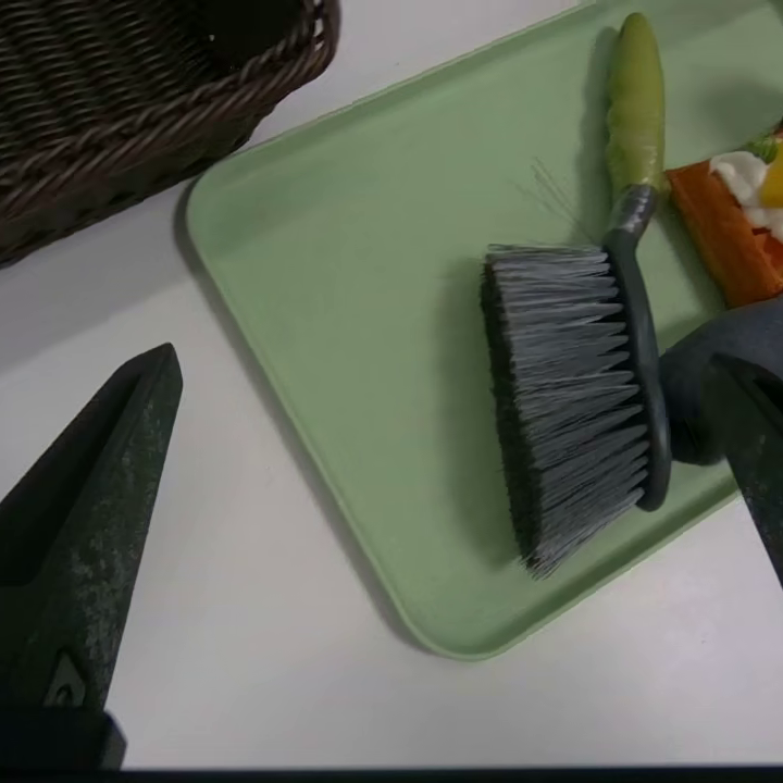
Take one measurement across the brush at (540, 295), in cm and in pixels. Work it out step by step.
Actual span ≈ 7.5 cm
Opposite edges: (482, 297), (645, 294)
Span in pixels = sqrt((645 - 482)^2 + (297 - 294)^2) = 163 px
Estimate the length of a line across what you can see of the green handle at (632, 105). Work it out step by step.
Actual span ≈ 2.7 cm
Opposite edges: (610, 106), (664, 105)
Span in pixels = sqrt((664 - 610)^2 + (106 - 105)^2) = 54 px
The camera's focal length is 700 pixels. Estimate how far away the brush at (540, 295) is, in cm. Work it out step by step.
Depth = focal length * actual span / span in pixels = 700 * 7.5 / 163 = 32.2 cm
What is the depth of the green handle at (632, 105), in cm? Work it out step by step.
Depth = focal length * actual span / span in pixels = 700 * 2.7 / 54 = 35.0 cm
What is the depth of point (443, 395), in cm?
34.5
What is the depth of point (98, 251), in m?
0.35
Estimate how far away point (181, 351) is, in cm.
33.9
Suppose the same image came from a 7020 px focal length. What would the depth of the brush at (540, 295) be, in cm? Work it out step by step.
Depth = focal length * actual span / span in pixels = 7020 * 7.5 / 163 = 323.0 cm
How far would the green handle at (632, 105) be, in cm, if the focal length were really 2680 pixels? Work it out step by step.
Depth = focal length * actual span / span in pixels = 2680 * 2.7 / 54 = 134.0 cm
